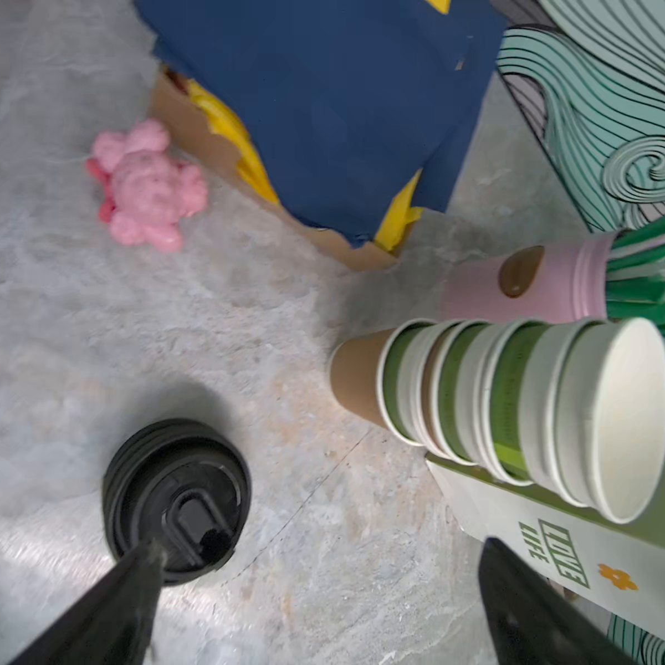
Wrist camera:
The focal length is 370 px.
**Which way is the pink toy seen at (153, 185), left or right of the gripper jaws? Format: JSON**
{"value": "left"}

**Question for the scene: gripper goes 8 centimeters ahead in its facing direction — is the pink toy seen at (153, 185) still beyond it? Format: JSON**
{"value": true}

